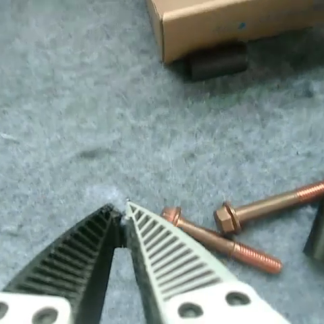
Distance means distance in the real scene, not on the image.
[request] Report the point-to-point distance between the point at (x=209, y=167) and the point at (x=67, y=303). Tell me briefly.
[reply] About 13.4 centimetres, straight-line.
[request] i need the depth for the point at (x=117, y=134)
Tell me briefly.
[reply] Its depth is about 19.7 centimetres.
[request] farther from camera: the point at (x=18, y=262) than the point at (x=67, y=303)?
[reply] yes
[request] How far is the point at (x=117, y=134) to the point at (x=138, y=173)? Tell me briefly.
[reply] Somewhere around 2.9 centimetres.
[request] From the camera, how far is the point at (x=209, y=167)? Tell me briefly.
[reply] 19.2 centimetres.
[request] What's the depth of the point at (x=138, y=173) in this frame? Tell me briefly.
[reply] Depth: 19.3 centimetres.
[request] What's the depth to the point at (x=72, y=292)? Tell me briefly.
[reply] It's roughly 8.1 centimetres from the lens.
